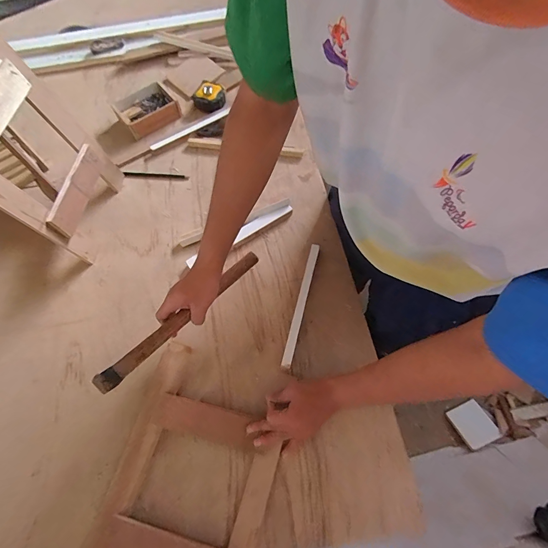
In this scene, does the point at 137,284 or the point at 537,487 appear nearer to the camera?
the point at 137,284

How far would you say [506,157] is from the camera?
0.623 feet

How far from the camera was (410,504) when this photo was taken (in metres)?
0.501

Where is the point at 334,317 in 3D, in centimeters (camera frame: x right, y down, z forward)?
(11.5, 8.4, 62.6)

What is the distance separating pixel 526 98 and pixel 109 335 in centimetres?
66.6

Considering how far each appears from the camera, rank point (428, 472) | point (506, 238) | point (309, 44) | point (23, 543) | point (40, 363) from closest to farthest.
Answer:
1. point (506, 238)
2. point (309, 44)
3. point (23, 543)
4. point (40, 363)
5. point (428, 472)

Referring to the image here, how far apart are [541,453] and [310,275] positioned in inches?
39.43

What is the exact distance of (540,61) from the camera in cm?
15.6

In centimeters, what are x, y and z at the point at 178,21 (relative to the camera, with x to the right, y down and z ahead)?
(-28.5, -75.6, 98.5)

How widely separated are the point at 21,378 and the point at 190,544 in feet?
1.373

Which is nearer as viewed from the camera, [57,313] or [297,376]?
[297,376]

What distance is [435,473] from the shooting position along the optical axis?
108.7cm

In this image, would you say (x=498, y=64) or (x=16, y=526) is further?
(x=16, y=526)

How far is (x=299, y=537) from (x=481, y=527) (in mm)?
727

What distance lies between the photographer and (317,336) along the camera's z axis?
612 mm

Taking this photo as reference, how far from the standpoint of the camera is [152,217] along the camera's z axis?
29.26 inches

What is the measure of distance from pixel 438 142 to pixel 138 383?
575 millimetres

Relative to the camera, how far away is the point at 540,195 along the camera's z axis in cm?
18.6

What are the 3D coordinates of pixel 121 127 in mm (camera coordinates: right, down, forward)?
(-402, -385, 864)

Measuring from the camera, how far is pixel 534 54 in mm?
157

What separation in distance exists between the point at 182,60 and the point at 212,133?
31.8 cm

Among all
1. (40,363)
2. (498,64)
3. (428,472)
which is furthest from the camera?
(428,472)

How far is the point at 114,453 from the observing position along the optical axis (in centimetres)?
54.4
